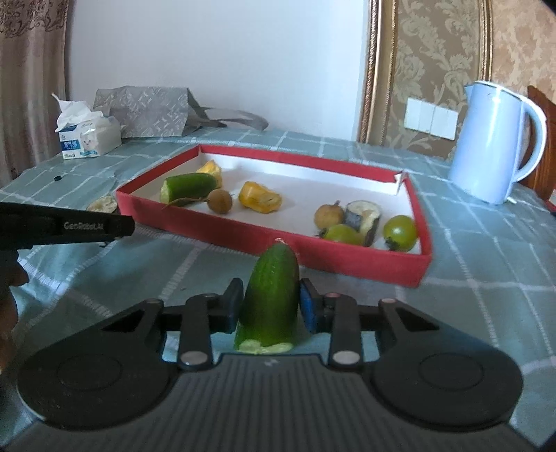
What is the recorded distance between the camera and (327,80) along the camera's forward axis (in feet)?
2.25

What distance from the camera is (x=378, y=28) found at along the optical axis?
0.50 m

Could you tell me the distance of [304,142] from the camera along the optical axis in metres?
0.56

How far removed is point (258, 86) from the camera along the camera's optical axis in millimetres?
734

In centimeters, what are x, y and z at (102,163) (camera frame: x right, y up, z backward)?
(-32.4, 11.0, -41.4)

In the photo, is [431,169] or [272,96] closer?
[431,169]

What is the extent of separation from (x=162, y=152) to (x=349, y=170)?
34.5 cm

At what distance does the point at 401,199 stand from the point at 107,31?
3.862ft

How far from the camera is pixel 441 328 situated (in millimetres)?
63

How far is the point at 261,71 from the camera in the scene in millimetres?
709

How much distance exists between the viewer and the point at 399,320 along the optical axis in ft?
0.24

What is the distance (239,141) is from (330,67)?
1.318ft

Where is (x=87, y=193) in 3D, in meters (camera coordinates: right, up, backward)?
(-0.270, 0.042, -0.310)

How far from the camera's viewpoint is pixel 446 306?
6.82 inches

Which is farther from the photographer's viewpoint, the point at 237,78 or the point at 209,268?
the point at 237,78

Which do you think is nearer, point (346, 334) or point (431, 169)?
point (346, 334)

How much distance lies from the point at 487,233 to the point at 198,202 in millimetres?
398
